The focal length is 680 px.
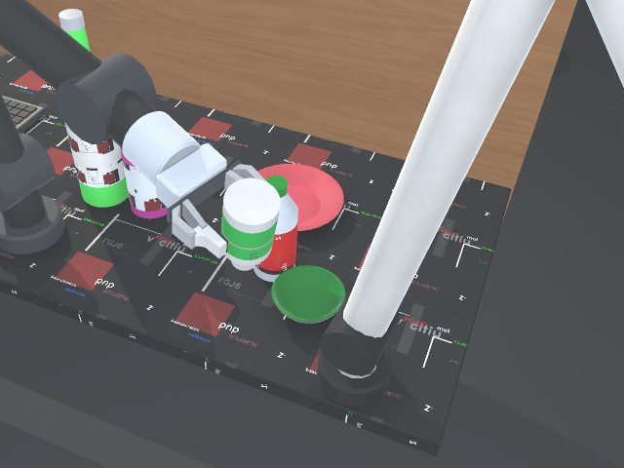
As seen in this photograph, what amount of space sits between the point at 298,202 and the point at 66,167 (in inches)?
15.54

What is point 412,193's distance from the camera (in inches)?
23.28

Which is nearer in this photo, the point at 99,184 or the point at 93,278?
the point at 93,278

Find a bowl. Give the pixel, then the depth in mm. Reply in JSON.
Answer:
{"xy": [308, 293], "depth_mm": 936}

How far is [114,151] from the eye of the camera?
99.4 cm

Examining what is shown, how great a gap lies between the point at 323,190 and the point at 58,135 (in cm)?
48.4

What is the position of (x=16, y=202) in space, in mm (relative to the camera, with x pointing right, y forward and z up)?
(-403, 907, 43)

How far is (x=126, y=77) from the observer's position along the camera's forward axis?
29.87 inches

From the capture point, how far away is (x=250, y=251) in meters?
0.690

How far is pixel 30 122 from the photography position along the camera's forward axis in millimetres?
1188

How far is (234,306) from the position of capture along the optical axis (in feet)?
3.010

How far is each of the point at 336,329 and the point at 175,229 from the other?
207 mm

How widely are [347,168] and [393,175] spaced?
0.256 ft

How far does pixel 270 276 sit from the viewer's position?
3.106 feet

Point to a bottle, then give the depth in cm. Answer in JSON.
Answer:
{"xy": [250, 221], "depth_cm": 65.1}

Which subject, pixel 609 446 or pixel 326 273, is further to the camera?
pixel 609 446

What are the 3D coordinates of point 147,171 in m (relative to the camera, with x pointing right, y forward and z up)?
(-0.178, 0.725, 0.068)

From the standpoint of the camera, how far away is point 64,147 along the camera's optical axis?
45.38 inches

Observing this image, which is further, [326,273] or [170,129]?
[326,273]
